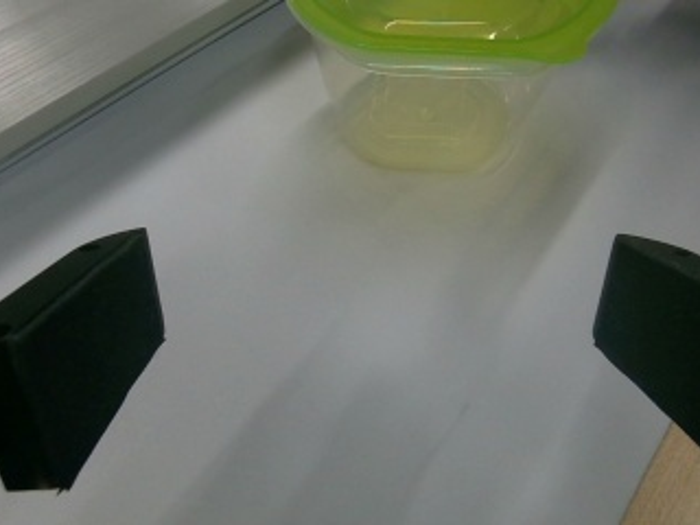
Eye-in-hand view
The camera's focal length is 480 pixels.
1. Need depth of the tub @ column 440, row 66 from the camera. (Unit: centimetres) Digits only.
12.9
2. How much distance separates the camera from the surface at column 322, row 197 (centimetres)? Digits only.
17.9
3. For my depth test, please say which of the surface at column 278, row 442 and the surface at column 53, row 340 is the farther object.
surface at column 278, row 442
